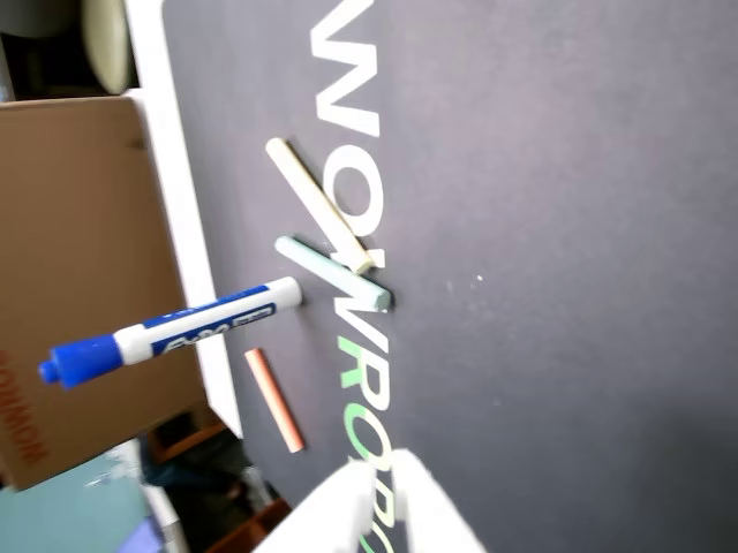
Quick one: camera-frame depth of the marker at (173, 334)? About 0.189 m
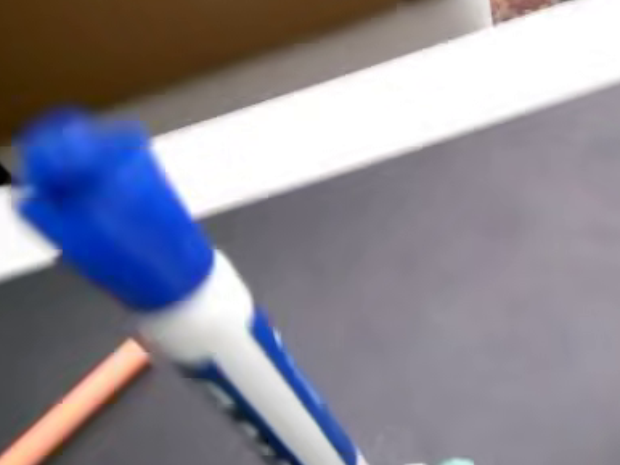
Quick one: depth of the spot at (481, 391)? About 0.154 m
